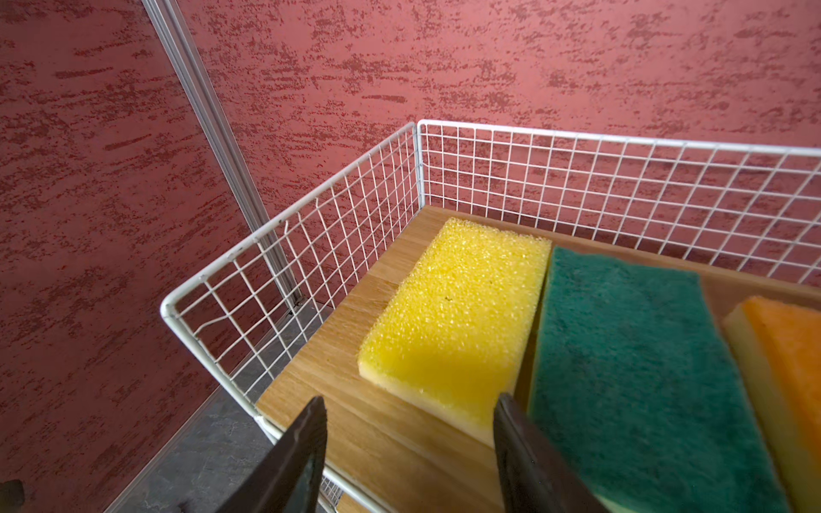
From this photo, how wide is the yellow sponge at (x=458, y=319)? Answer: 6.6 centimetres
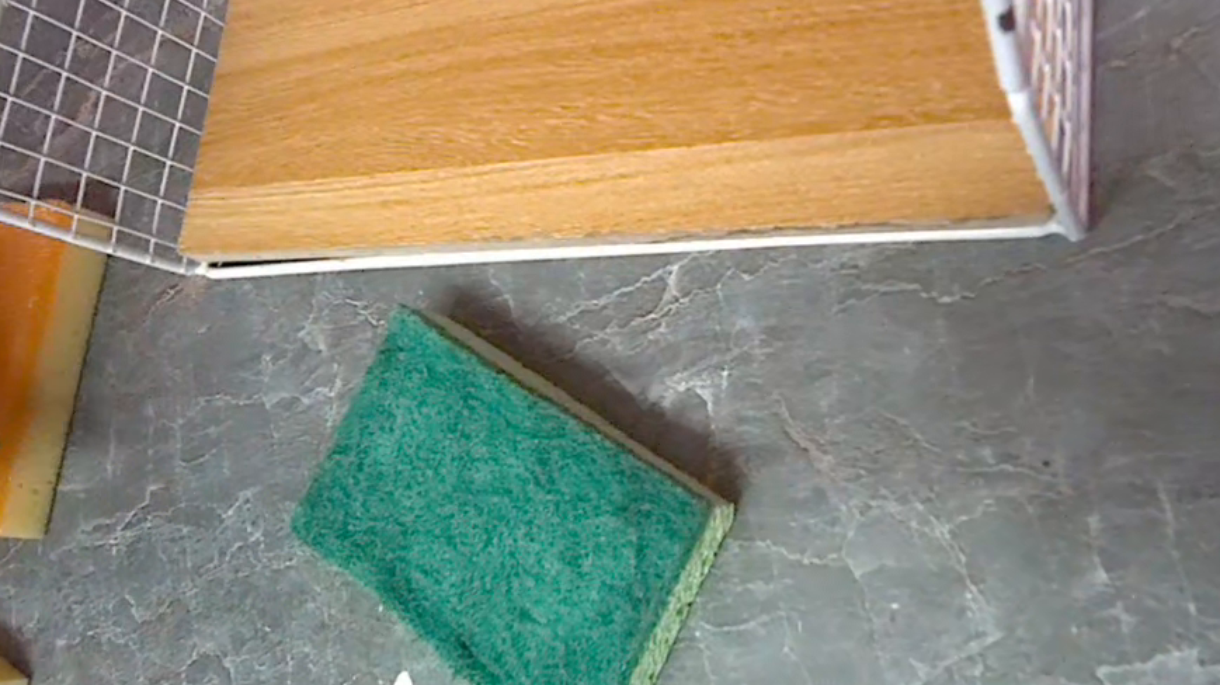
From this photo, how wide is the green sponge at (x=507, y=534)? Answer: 7.2 centimetres
